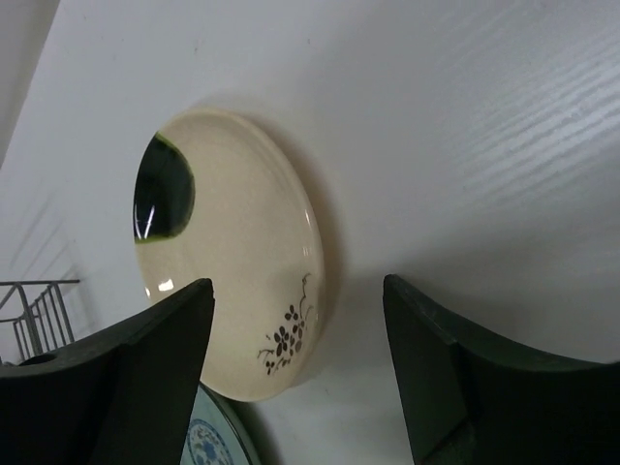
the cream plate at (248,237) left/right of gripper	Left
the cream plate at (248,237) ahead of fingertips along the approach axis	5.0 cm
